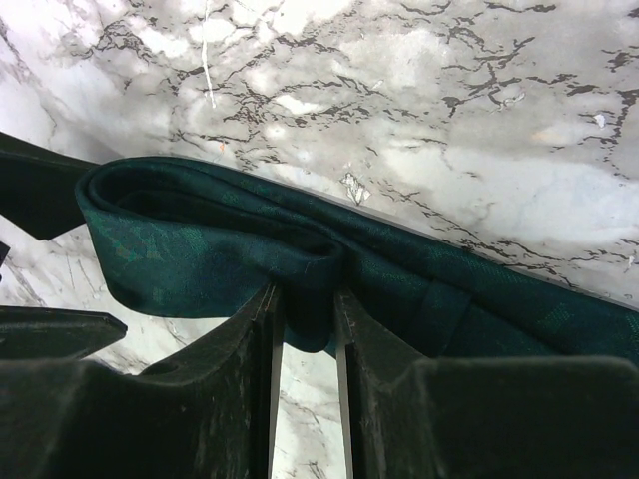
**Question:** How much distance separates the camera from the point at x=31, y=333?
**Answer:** Its depth is about 13.1 cm.

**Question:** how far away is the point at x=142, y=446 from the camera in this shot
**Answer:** That's 4.5 cm.

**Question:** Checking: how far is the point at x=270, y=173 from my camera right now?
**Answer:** Somewhere near 15.8 cm.

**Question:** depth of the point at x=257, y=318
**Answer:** Its depth is about 10.5 cm.

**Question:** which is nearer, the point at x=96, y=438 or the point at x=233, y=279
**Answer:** The point at x=96, y=438 is in front.

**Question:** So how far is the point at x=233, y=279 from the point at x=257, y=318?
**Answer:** Estimated: 4.4 cm.

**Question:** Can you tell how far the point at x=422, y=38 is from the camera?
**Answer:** That's 11.2 cm.

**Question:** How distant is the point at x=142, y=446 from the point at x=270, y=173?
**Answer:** Looks like 12.4 cm.

